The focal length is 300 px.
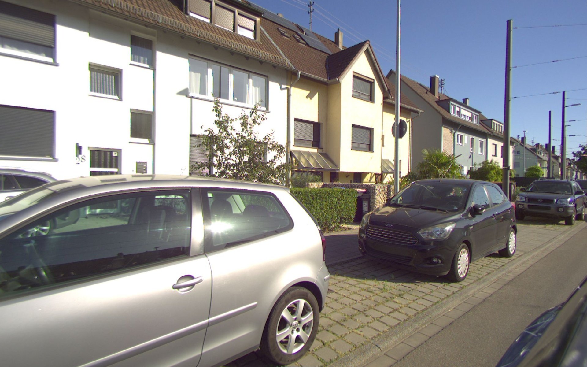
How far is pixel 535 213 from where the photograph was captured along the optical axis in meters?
11.8

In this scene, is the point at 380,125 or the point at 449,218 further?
the point at 380,125

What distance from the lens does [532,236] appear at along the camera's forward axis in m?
8.30

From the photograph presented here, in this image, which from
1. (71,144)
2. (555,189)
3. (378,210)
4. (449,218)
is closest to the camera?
(449,218)

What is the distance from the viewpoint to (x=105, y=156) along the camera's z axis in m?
10.0

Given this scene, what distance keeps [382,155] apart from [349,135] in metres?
3.14

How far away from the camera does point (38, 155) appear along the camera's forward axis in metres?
8.79

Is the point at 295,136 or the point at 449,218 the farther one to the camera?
the point at 295,136

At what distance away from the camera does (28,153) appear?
8637 mm

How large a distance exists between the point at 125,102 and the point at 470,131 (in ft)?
101

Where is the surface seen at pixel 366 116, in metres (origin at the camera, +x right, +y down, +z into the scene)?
(4.29, -3.40, 16.98)

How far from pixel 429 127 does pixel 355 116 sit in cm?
1384

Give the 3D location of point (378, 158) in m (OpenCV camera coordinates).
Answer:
(5.22, -1.20, 17.81)

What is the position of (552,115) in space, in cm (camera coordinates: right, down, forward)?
(3583, -850, 4129)

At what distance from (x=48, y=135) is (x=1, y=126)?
3.30 feet

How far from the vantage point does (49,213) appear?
152 cm

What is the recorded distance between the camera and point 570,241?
791 centimetres

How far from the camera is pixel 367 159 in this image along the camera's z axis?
1714cm

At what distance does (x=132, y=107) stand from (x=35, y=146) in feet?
9.64

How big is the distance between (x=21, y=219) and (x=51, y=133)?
9.50 m

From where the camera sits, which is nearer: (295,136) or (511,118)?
(295,136)

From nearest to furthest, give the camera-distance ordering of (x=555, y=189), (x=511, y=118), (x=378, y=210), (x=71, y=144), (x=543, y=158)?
(x=378, y=210) < (x=71, y=144) < (x=555, y=189) < (x=511, y=118) < (x=543, y=158)

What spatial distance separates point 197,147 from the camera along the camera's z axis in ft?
38.9
